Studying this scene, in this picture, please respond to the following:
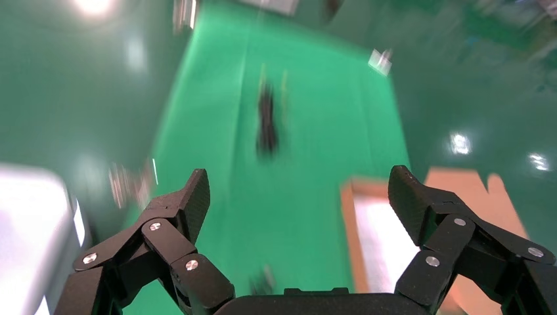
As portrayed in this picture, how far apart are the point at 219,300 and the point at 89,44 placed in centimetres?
60.0

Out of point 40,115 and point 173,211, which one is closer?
point 173,211

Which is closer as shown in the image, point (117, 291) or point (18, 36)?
point (117, 291)

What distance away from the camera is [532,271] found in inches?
3.19

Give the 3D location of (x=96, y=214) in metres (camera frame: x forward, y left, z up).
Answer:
(0.409, 0.264, -0.077)

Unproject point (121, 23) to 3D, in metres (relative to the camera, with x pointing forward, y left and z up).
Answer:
(0.551, 0.308, 0.266)

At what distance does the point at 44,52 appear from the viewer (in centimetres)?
47.6

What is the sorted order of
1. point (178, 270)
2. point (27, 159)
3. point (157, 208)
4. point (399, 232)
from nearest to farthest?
point (178, 270)
point (157, 208)
point (27, 159)
point (399, 232)

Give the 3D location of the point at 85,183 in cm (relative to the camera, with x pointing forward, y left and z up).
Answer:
(41.9, 28.8, -3.4)

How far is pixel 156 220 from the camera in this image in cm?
10.3

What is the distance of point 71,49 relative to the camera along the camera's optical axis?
49.4 centimetres

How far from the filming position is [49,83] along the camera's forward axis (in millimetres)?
458

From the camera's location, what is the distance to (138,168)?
0.456 meters

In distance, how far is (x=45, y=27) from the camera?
1.622ft

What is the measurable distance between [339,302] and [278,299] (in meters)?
0.015

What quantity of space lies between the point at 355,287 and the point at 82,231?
434 mm

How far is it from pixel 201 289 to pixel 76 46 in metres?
0.591

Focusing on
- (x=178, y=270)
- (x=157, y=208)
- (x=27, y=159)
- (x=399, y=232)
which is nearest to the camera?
(x=178, y=270)

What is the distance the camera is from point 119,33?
0.540 m

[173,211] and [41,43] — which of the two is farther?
[41,43]

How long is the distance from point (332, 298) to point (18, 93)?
1.876 ft

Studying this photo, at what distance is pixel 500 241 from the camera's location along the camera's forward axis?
93mm

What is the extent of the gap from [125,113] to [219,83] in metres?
0.183
